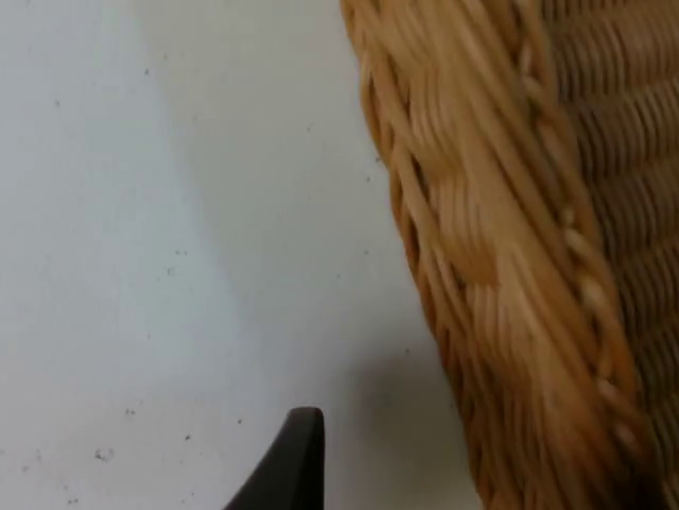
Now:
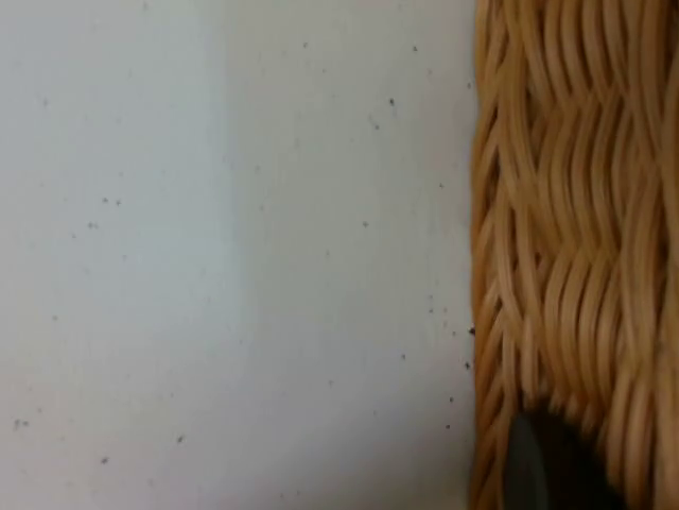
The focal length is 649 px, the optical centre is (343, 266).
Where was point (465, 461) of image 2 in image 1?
[462, 431]
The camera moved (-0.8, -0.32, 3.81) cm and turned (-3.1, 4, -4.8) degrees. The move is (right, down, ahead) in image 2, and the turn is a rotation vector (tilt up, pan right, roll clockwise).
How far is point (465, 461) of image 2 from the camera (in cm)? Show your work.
Same point in image 1: (462, 431)
Lens distortion: small
With the camera's turn undone = (462, 431) rotated by (3.1, -4, 4.8) degrees = (402, 400)
Shift in x = 402 - 465 = -63 px
Pixels from centre = 402 - 343 = 59 px
Depth = (focal length * move right - pixels from centre * move ahead) / shift = (649 * (-0.8) - 59 * 3.81) / (-63) = (-519.2 - 224.79) / (-63) = -743.99 / (-63) = 11.8 cm
